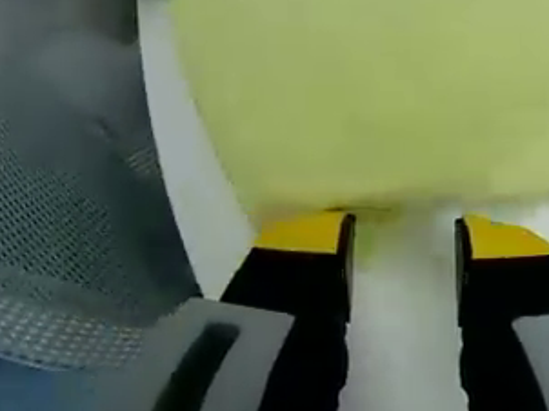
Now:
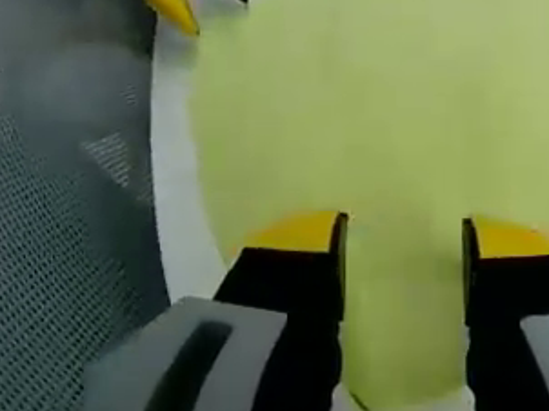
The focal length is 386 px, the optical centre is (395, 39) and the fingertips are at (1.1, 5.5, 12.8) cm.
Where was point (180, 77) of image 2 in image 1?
[162, 9]
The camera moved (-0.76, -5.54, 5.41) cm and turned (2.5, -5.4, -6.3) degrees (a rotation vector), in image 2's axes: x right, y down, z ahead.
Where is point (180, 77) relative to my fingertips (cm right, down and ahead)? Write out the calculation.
Match in image 1: (162, 9)
Lens distortion: too large to triangulate
Estimated depth ≈ 23.1 cm
Right of the camera ≈ -14.5 cm
Down from the camera ≈ 2.6 cm
Offset = (right, down, depth) − fingertips = (-14.5, 2.6, 23.1) − (1.1, 5.5, 12.8) = (-15.6, -2.9, 10.3) cm
Between the fingers? no
